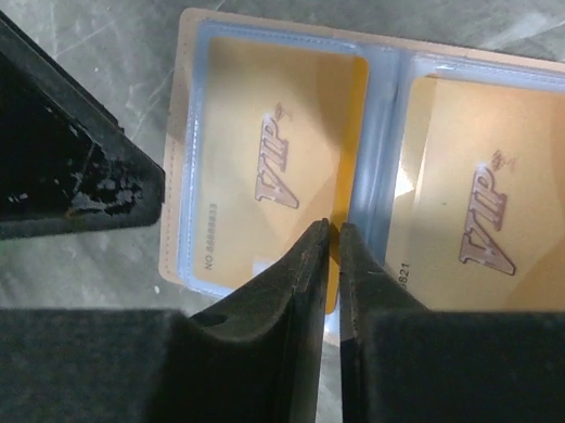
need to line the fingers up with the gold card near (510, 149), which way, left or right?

Right.

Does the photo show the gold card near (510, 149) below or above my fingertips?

Above.

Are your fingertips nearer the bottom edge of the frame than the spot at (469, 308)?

No.

